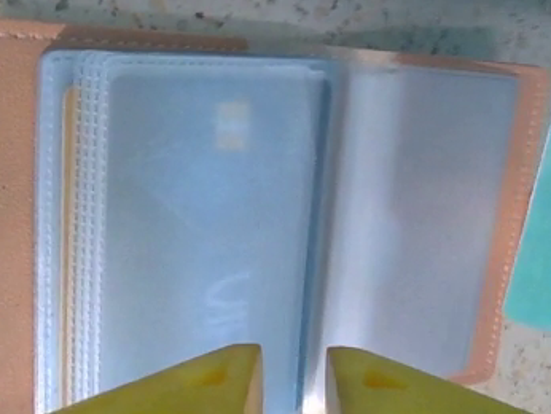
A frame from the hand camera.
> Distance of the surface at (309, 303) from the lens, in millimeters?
156
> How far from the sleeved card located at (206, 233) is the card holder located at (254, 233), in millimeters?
12
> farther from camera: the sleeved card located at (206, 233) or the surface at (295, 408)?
surface at (295, 408)
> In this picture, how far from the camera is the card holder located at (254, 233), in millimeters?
138
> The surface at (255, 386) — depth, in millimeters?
85
